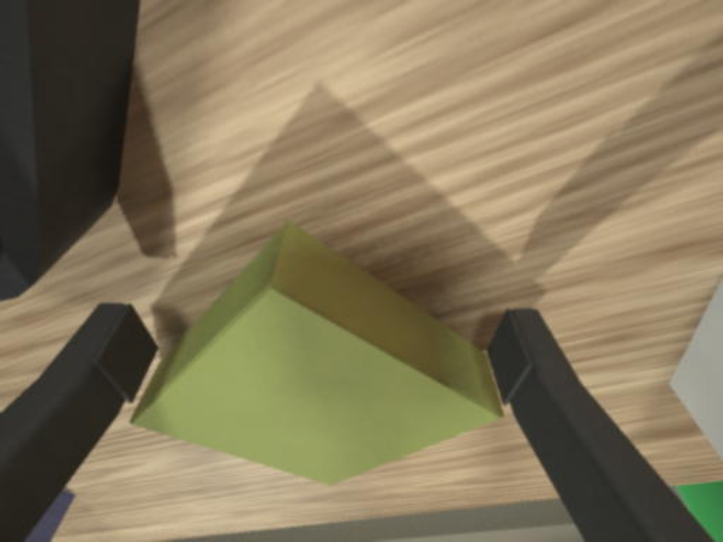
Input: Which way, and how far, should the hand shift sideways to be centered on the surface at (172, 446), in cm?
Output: Left by 8.3 centimetres
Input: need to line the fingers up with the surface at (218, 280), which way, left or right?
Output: Left
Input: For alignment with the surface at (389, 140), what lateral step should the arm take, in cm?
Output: Right by 1.6 centimetres
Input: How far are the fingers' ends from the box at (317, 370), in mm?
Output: 10 millimetres
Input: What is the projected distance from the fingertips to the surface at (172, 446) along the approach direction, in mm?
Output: 13 millimetres
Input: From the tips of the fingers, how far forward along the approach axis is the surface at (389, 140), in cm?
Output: 1.5 centimetres
